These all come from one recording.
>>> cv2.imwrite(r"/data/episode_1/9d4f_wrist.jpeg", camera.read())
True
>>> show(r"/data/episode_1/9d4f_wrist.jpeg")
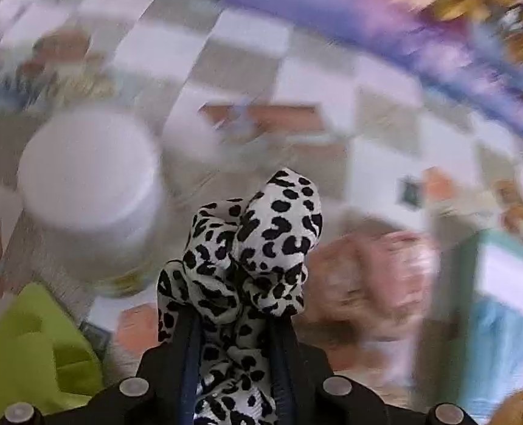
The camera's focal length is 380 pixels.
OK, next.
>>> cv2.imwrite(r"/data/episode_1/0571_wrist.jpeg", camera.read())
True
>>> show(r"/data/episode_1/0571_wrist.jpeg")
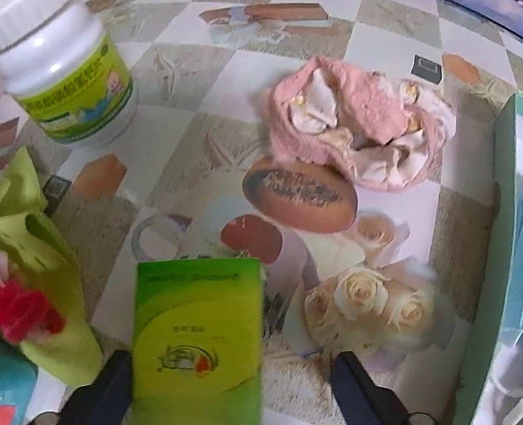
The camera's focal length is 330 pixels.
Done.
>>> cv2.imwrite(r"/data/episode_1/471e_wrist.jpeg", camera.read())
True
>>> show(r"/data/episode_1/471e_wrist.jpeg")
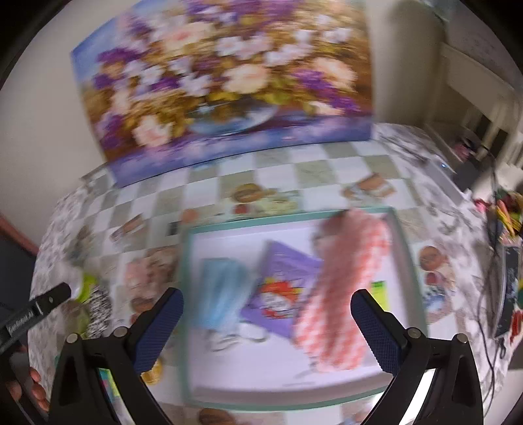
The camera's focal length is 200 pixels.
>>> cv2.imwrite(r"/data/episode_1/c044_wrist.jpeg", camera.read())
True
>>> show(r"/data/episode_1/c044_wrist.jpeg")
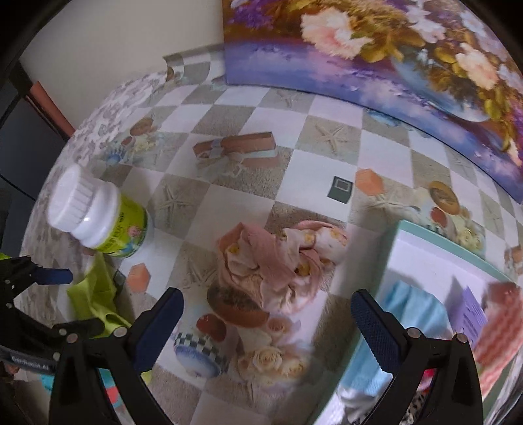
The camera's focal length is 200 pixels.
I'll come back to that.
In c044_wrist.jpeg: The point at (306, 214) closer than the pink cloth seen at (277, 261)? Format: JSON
{"answer": false}
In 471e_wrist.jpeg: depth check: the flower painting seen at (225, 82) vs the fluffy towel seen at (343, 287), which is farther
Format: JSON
{"answer": "flower painting"}
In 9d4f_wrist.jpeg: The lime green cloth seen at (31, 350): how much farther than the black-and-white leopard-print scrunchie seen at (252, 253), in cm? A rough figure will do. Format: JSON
{"answer_cm": 4}
